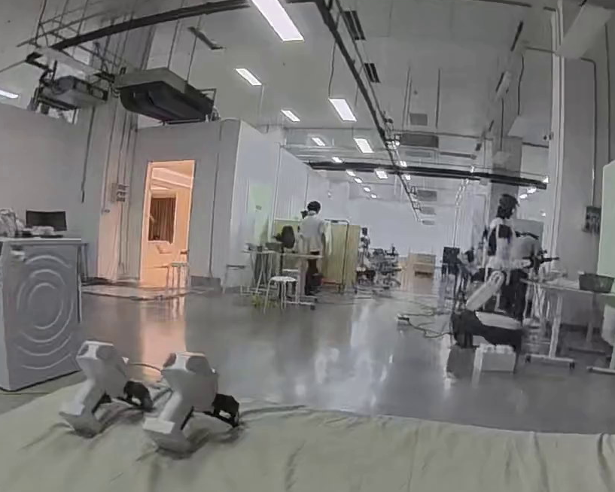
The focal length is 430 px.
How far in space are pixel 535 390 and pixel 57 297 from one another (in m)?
3.230

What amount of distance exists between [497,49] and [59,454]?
7.437m

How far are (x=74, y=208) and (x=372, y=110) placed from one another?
216.86 inches

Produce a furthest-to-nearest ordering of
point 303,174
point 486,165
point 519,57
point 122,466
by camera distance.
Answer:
point 303,174, point 486,165, point 519,57, point 122,466

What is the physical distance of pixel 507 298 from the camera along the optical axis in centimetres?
390.7

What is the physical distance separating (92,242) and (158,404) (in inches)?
275.15

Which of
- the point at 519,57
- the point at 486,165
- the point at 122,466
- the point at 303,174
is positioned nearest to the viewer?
the point at 122,466

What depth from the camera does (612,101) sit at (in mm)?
4978

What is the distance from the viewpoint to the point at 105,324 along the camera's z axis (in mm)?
4216

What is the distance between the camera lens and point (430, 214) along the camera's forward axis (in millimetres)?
6914

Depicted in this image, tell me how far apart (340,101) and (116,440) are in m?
7.413

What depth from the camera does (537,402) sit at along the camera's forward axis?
7.724 ft

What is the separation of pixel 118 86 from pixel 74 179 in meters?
1.853

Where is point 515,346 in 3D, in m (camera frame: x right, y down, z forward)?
(1.930, 0.899, 3.573)

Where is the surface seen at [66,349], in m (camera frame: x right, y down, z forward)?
(-1.506, 0.568, 2.349)

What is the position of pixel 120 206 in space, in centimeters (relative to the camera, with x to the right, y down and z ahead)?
(-343.2, -81.1, 747.2)

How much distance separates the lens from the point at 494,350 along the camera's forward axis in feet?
10.263

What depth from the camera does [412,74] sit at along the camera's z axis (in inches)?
284.55

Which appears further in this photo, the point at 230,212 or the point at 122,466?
the point at 230,212

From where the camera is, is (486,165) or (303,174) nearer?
(486,165)

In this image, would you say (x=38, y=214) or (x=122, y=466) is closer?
(x=122, y=466)

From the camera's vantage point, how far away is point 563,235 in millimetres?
5098

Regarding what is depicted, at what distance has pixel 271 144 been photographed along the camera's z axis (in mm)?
7865
